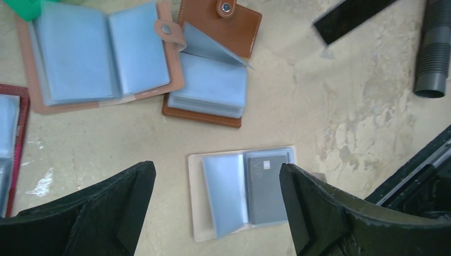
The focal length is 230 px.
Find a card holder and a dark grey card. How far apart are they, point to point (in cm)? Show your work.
Card holder: pixel (237, 201), depth ≈ 29.4 cm
Dark grey card: pixel (267, 206), depth ≈ 30.0 cm
Offset in the image plane ≈ 4.0 cm
Depth offset = 30.0 − 29.4 = 0.6 cm
Straight-line distance = √(offset in the image plane² + depth offset²) = √(4.0² + 0.6²) = 4.0 cm
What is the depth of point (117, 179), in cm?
10.6
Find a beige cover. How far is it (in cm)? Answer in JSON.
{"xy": [201, 213], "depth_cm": 28.7}
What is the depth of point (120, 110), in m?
0.264
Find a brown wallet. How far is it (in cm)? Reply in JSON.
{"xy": [223, 18], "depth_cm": 28.2}
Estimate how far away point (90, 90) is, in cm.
23.9
